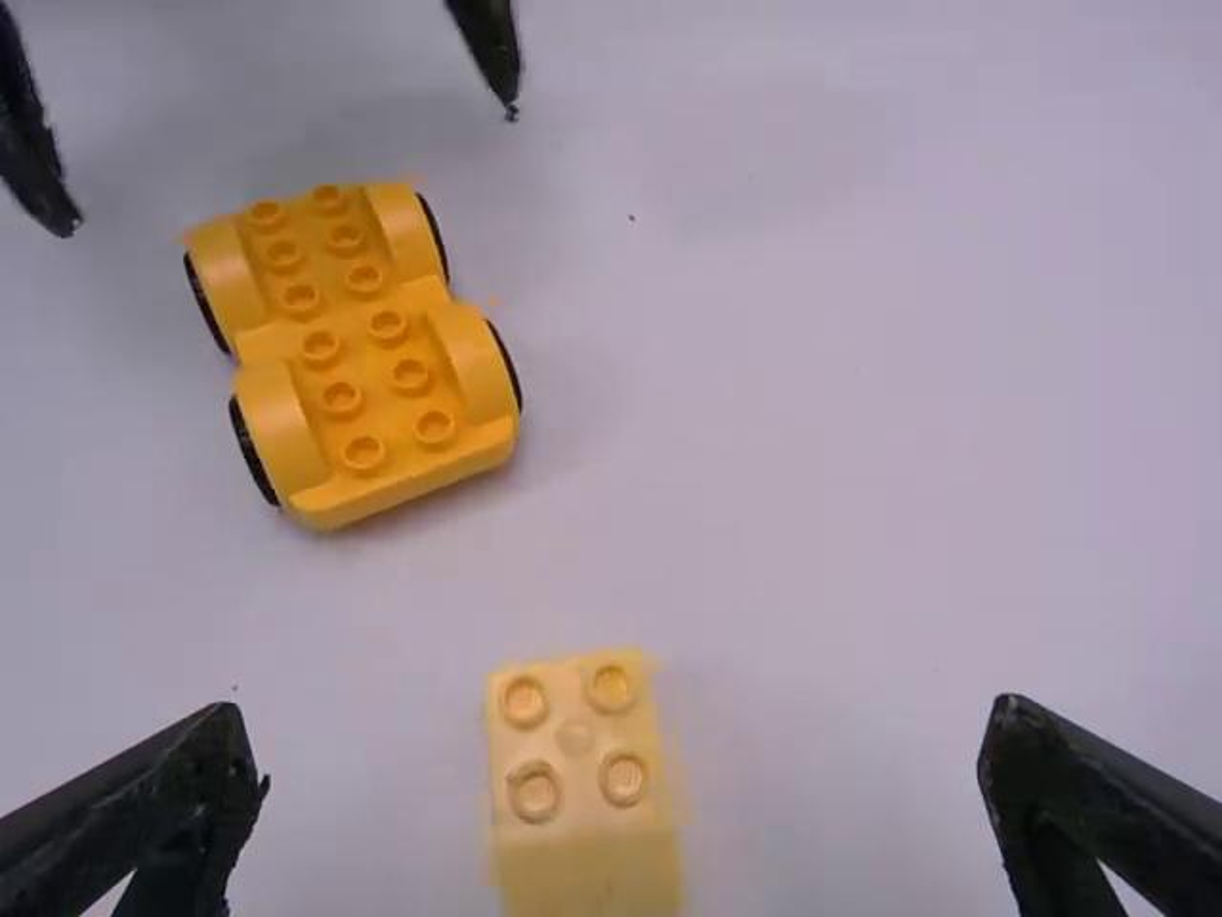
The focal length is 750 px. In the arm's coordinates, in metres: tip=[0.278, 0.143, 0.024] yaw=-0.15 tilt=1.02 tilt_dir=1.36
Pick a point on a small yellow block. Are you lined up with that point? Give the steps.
Small yellow block: at (583, 805)
Going straight down, the gripper lands at: (598, 792)
Error right in the picture ~ -0.003 m
Error up in the picture ~ -0.002 m
Picture right, in the arm's axes = (cos(yaw), sin(yaw)) = (cos(-0.15), sin(-0.15)) = (0.989, -0.149)
Picture up, in the arm's axes = (-sin(yaw), cos(yaw)) = (0.149, 0.989)
Move = error right * picture right + error up * picture up = -0.003 * (0.989, -0.149) + (-0.002) * (0.149, 0.989) = (-0.003, -0.002) m
New position = tip + move = (0.278, 0.143) + (-0.003, -0.002) = (0.275, 0.141) m
Length of the move = sqrt((-0.003)**2 + (-0.002)**2) = 0.004 m
Lined up (within 0.02 m)? 0.004 < 0.02, so yes
